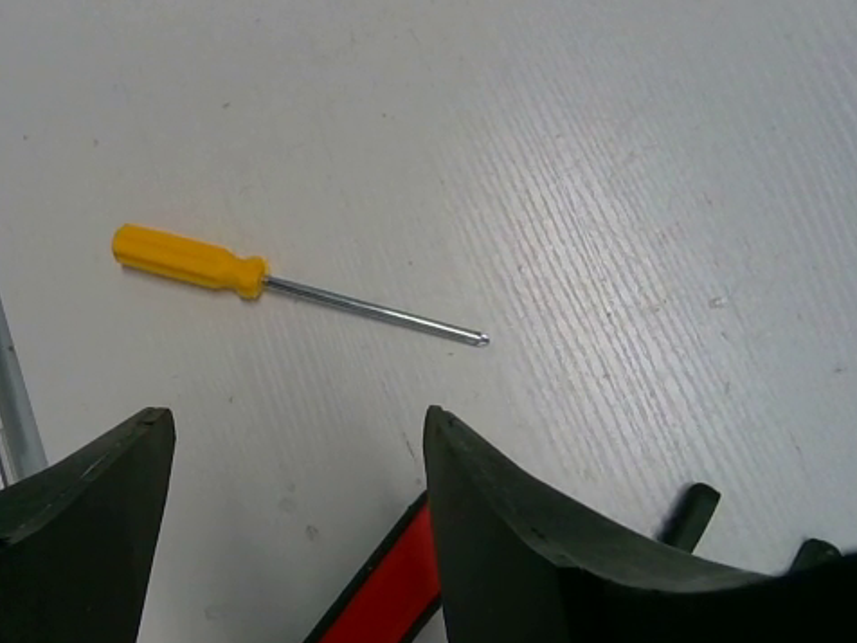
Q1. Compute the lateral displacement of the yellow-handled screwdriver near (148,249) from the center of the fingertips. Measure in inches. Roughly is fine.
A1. 3 inches left

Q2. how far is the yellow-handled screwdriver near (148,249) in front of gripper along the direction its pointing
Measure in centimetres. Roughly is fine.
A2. 14 centimetres

